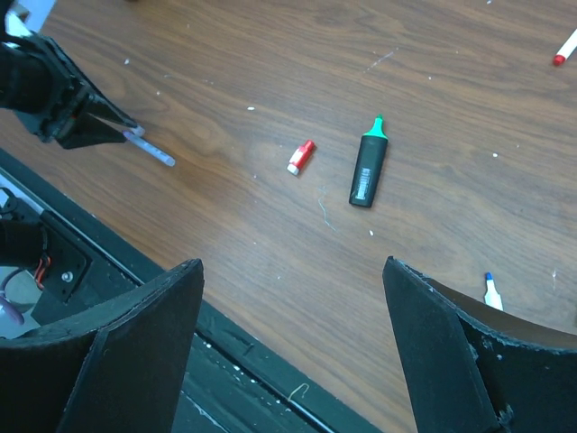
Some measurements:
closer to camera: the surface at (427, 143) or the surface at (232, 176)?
surface at (427, 143)
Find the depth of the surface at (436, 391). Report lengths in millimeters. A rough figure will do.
93
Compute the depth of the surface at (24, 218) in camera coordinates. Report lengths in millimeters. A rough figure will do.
523
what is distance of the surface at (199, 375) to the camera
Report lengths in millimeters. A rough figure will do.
400
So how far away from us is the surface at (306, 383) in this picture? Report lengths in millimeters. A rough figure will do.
365
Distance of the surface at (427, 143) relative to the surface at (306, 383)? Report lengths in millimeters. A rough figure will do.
277
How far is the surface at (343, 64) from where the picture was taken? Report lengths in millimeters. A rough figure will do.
407
